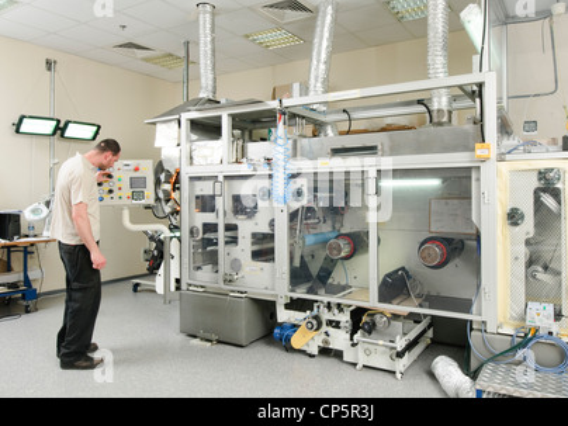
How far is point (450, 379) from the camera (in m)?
2.336
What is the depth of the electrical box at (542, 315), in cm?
224.8
